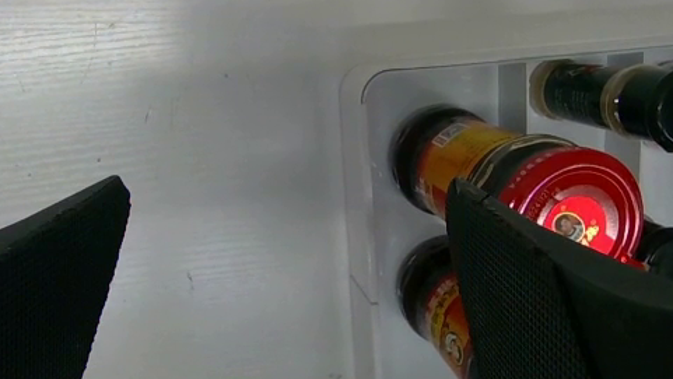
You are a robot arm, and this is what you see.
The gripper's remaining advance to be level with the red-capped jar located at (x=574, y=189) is 3.6 centimetres.
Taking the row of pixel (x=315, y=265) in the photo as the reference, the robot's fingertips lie above it.
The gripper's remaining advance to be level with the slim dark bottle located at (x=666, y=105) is 8.8 centimetres.
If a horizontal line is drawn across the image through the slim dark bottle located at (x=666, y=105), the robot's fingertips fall below it.
